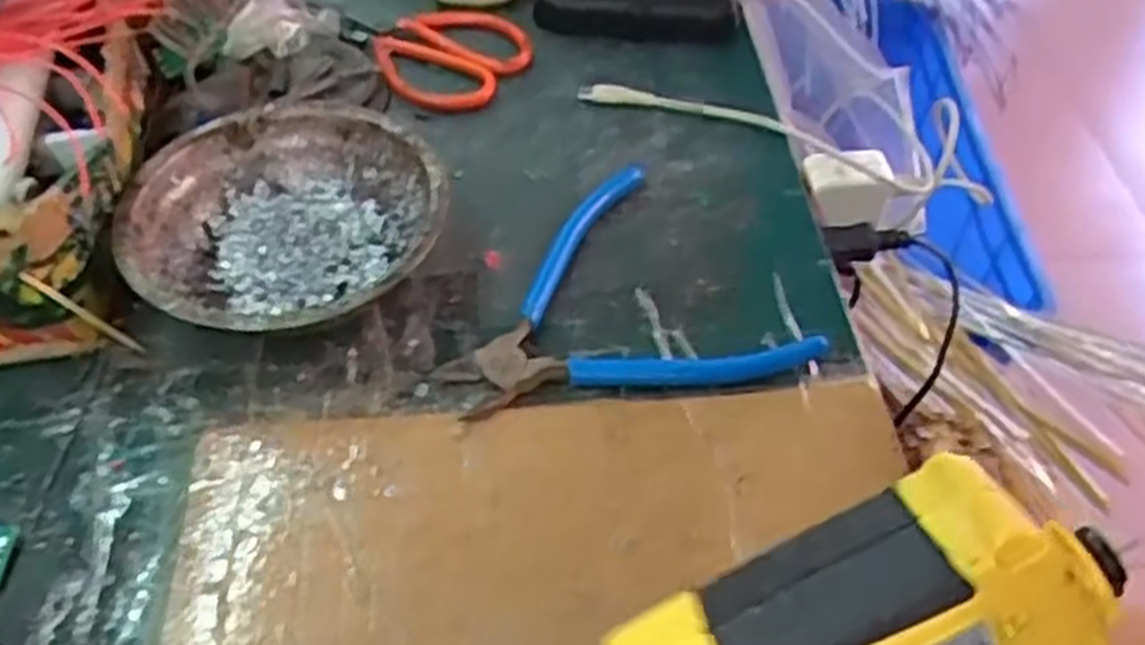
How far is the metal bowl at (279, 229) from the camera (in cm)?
41.5
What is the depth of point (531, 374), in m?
0.389
